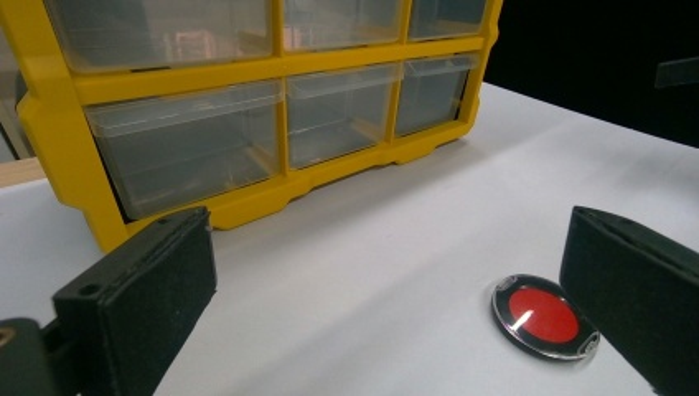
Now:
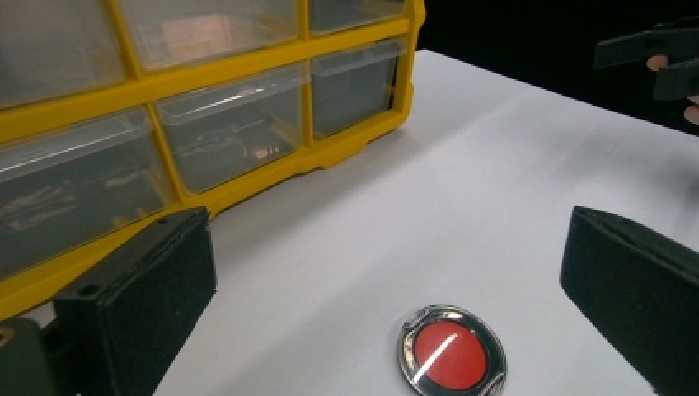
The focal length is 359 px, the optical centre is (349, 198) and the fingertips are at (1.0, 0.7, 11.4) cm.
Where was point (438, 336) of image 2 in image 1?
[529, 299]
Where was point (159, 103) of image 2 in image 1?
[290, 78]
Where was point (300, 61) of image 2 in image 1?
[396, 62]
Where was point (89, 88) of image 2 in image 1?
[243, 58]
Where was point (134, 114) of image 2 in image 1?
[271, 84]
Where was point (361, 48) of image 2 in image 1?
[443, 58]
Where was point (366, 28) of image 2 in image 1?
[450, 41]
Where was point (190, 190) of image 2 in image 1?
[291, 165]
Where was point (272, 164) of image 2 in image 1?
[358, 152]
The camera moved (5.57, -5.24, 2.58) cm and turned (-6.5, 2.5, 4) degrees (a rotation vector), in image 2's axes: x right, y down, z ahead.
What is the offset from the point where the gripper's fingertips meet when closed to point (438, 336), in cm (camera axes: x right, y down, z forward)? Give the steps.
Same point in image 1: (529, 299)
Lens distortion: small
Corrected for the turn = (529, 299) rotated by (6.5, -2.5, -4) degrees = (511, 243)
Disparity in y = 243 − 336 = -93 px
Pixels from centre = 243 − 198 = 45 px
Depth = (focal length × move down − pixels from centre × move ahead) ÷ disparity = (359 × (-5.24) − 45 × 2.58) ÷ (-93) = (-1881.16 − 116.1) ÷ (-93) = -1997.26 ÷ (-93) = 21.5 cm
Right of the camera = (x − centre x) × depth ÷ focal length = (438 − 349) × 21.5 ÷ 359 = 5.3 cm
Down from the camera = (y − centre y) × depth ÷ focal length = (336 − 198) × 21.5 ÷ 359 = 8.3 cm
Offset = (right, down, depth) − fingertips = (5.3, 8.3, 21.5) − (1.0, 0.7, 11.4) = (4.3, 7.6, 10.1) cm
Between the fingers? no
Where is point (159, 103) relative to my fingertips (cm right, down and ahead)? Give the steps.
Same point in image 1: (290, 78)
Lens distortion: small
Corrected for the turn = (290, 78) rotated by (6.5, -2.5, -4) degrees = (260, 35)
Disparity in x = 260 − 159 = 101 px
Pixels from centre = 260 − 349 = -89 px
Depth = (focal length × move right − pixels from centre × move ahead) ÷ disparity = (359 × 5.57 − (-89) × 2.58) ÷ 101 = (1999.63 − (-229.62)) ÷ 101 = 2229.25 ÷ 101 = 22.1 cm
Right of the camera = (x − centre x) × depth ÷ focal length = (159 − 349) × 22.1 ÷ 359 = -11.7 cm
Down from the camera = (y − centre y) × depth ÷ focal length = (103 − 198) × 22.1 ÷ 359 = -5.8 cm
Offset = (right, down, depth) − fingertips = (-11.7, -5.8, 22.1) − (1.0, 0.7, 11.4) = (-12.7, -6.5, 10.7) cm
Between the fingers? no
